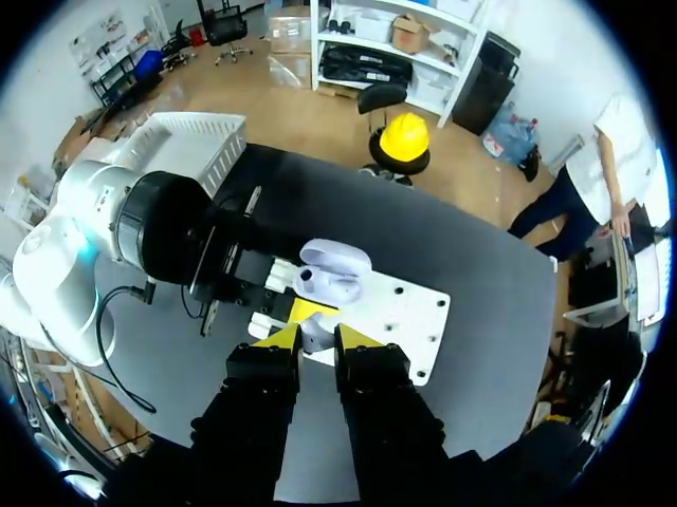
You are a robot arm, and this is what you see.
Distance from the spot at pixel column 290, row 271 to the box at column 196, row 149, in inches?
about 15.2 inches
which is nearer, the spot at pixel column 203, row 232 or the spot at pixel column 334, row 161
the spot at pixel column 203, row 232
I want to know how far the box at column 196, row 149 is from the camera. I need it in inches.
about 17.1 inches
